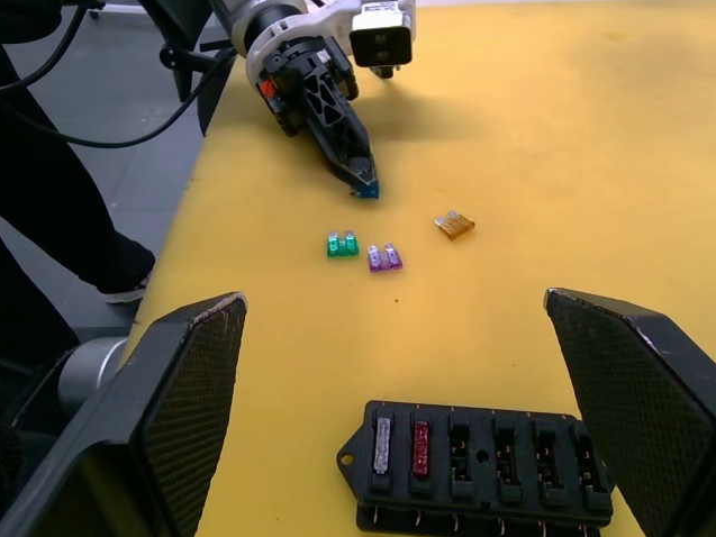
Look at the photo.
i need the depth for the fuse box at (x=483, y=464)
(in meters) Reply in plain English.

The depth of the fuse box at (x=483, y=464) is 0.179 meters.

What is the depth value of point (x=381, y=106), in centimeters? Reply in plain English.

In camera coordinates, point (x=381, y=106) has a depth of 37.6 centimeters.

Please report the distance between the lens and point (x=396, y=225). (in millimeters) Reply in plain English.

Point (x=396, y=225) lies at roughly 293 millimeters from the camera.

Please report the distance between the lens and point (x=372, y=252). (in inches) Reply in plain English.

The distance from the camera to point (x=372, y=252) is 10.8 inches.

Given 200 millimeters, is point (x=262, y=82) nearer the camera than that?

No

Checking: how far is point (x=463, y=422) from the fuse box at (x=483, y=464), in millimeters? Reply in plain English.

The fuse box at (x=483, y=464) lies at a distance from point (x=463, y=422) of about 18 millimeters.

